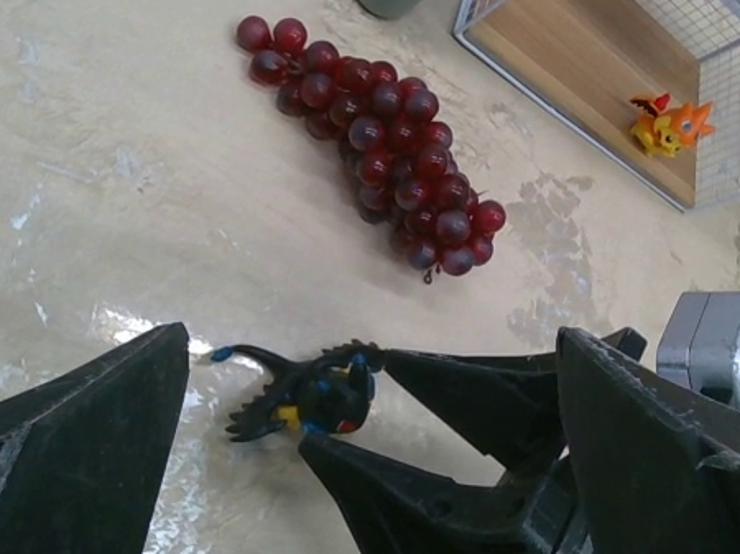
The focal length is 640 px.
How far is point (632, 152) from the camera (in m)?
0.574
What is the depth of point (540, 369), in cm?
27.3
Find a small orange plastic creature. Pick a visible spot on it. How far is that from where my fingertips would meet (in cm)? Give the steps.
Where the fingertips would meet: pixel (368, 349), depth ≈ 14.8 cm
Small orange plastic creature: pixel (665, 130), depth ≈ 53.9 cm
Forward = object depth - fingertip depth = 53.9 - 14.8 = 39.1 cm
Right of the fingertips ≈ 22.9 cm
Down from the fingertips ≈ -12.0 cm
Total distance = √(forward² + right² + down²) = √(39.1² + 22.9² + (-12.0)²) = 46.9 cm
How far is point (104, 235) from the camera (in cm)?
31.6
